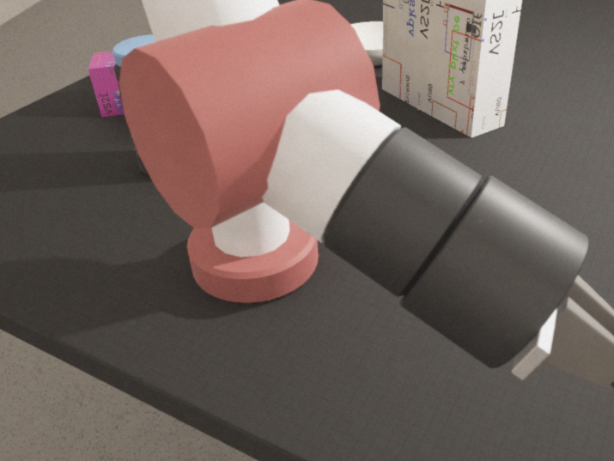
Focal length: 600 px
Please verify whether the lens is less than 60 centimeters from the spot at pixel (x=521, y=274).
Yes.
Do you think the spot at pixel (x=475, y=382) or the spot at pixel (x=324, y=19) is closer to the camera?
The spot at pixel (x=324, y=19).
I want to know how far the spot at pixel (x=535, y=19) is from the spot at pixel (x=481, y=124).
47.7 centimeters.
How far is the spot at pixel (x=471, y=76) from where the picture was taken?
70.3 centimeters.
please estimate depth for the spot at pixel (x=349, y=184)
26.6 centimeters.
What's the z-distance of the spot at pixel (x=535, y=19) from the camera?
108.8 centimeters.
